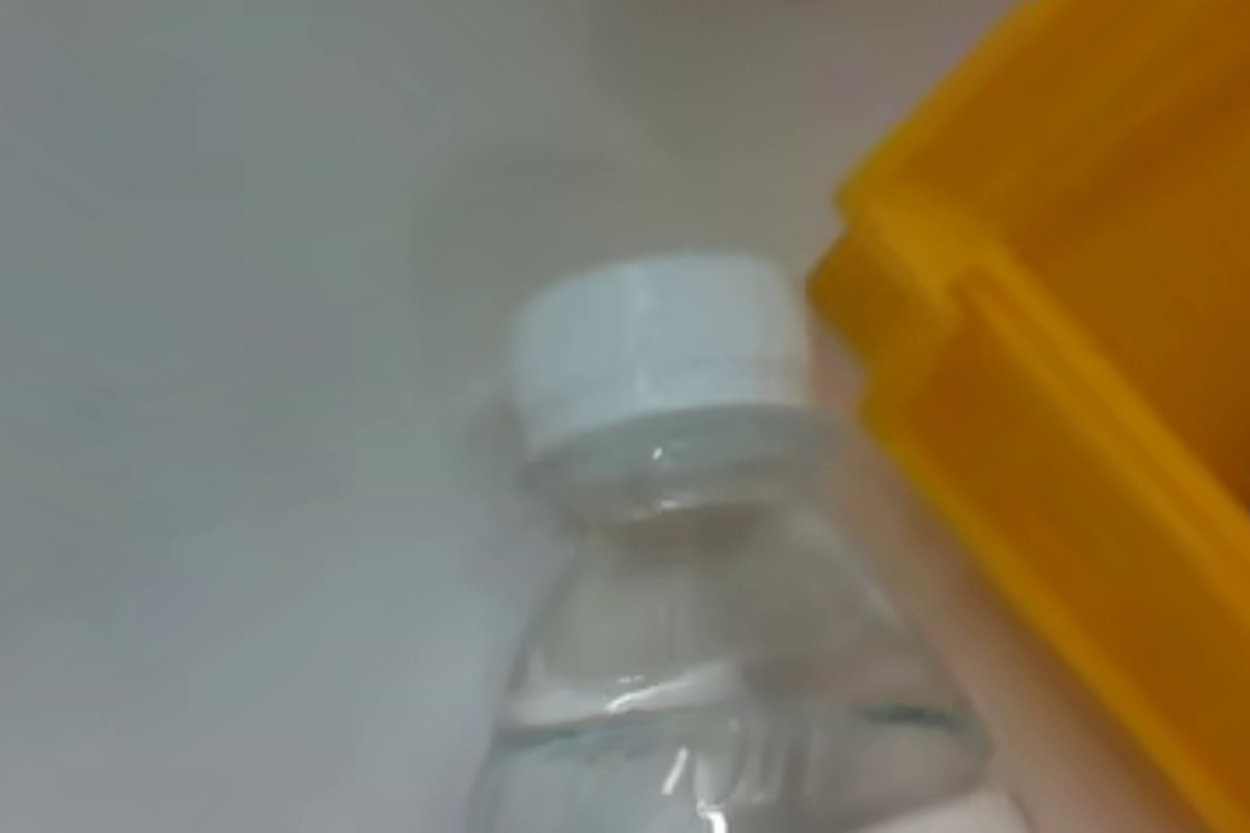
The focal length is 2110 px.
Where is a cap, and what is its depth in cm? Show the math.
Pixel: (663, 334)
Edge pixels: (514, 370), (803, 319)
Size in pixels = sqrt((803 - 514)**2 + (370 - 319)**2) = 293 px
True size ~ 3.1 cm
Depth = focal length * true size / size in pixels = 2110 * 3.1 / 293 = 22.3 cm
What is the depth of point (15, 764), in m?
0.237
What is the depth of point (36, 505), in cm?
24.7
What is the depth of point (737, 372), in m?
0.216
